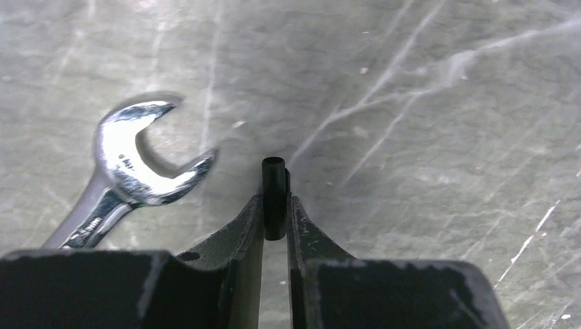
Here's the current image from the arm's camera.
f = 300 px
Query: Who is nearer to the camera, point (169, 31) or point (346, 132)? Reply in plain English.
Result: Point (169, 31) is closer to the camera.
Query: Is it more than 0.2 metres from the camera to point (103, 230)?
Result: no
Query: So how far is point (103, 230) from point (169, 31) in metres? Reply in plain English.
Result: Around 0.098 metres, point to point.
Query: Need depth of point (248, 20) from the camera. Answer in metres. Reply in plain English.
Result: Looks like 0.121 metres.
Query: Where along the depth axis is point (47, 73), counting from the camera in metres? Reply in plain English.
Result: It's 0.117 metres away.
